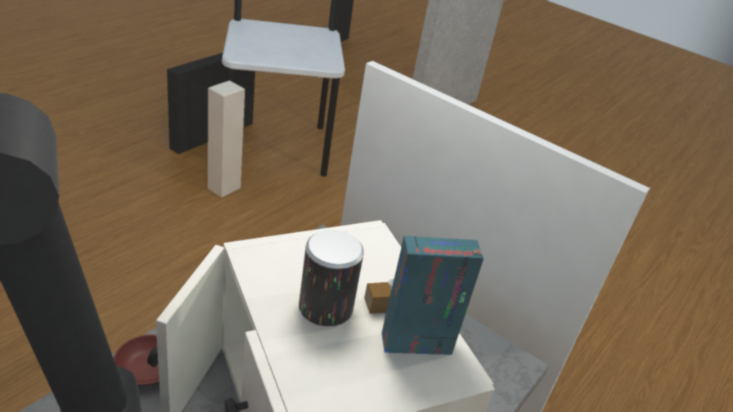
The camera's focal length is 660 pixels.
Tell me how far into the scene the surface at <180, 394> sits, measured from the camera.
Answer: 94.9 cm
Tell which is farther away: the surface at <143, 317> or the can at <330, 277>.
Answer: The surface at <143, 317>
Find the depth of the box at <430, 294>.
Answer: 78.2 cm
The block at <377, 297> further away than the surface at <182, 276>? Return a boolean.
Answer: False
